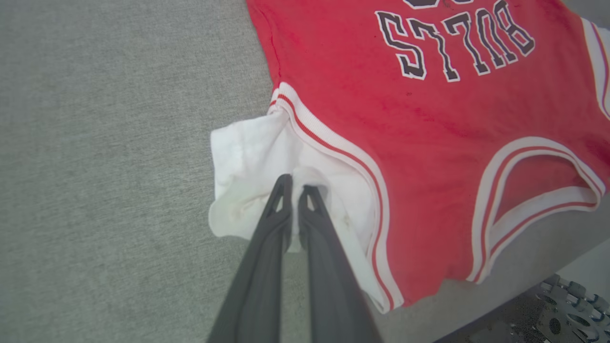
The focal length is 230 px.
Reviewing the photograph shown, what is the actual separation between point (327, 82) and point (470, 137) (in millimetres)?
120

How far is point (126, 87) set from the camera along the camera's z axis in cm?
15.3

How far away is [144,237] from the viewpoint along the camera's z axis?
0.133 m

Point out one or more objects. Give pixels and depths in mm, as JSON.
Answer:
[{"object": "shirt", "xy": [429, 124], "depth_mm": 173}]

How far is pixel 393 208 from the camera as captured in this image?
0.153 metres

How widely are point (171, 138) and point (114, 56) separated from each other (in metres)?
0.079

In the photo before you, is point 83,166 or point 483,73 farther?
point 483,73

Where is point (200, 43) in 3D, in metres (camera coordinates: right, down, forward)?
(-0.076, -0.089, 0.169)

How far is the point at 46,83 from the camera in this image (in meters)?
0.148

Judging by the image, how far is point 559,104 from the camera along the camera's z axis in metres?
0.198

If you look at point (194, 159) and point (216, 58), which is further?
point (216, 58)

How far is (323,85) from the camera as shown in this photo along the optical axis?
0.546 feet

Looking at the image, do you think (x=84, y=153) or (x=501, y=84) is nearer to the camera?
(x=84, y=153)

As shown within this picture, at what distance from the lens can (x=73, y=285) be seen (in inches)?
4.83

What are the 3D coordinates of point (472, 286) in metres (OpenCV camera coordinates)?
(0.120, 0.087, 0.159)

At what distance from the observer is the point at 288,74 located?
0.540 ft

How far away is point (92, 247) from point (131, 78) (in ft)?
0.361

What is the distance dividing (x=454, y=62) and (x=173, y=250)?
254mm
